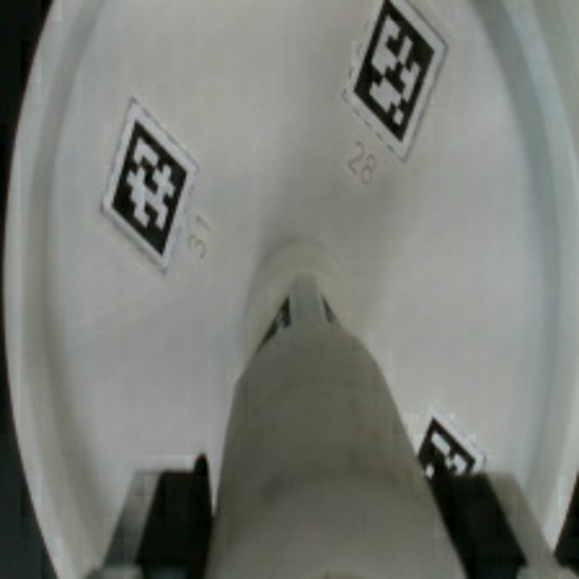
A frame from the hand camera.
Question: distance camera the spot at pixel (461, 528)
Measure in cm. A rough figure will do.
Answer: approximately 8 centimetres

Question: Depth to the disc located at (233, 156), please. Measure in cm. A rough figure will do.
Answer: approximately 14 centimetres

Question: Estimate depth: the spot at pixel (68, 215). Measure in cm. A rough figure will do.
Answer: approximately 14 centimetres

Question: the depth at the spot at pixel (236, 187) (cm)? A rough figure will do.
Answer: approximately 14 centimetres

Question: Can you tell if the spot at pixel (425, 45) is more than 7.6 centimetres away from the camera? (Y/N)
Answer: Y

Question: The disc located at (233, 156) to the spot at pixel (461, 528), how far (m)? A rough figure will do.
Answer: approximately 0.10 metres

